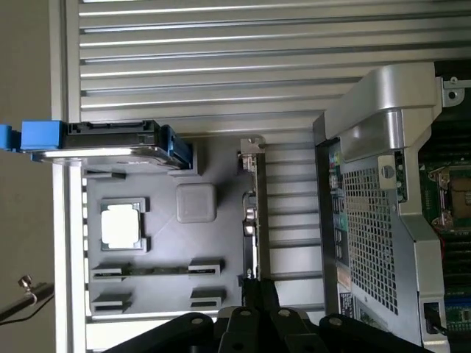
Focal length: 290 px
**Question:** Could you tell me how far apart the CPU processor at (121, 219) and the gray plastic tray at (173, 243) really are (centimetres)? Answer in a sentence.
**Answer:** The 3D distance between the CPU processor at (121, 219) and the gray plastic tray at (173, 243) comes to 6.6 centimeters.

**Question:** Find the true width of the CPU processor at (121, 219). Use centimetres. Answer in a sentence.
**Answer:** A gripper closing on the CPU processor at (121, 219) needs an opening of about 4.7 centimeters.

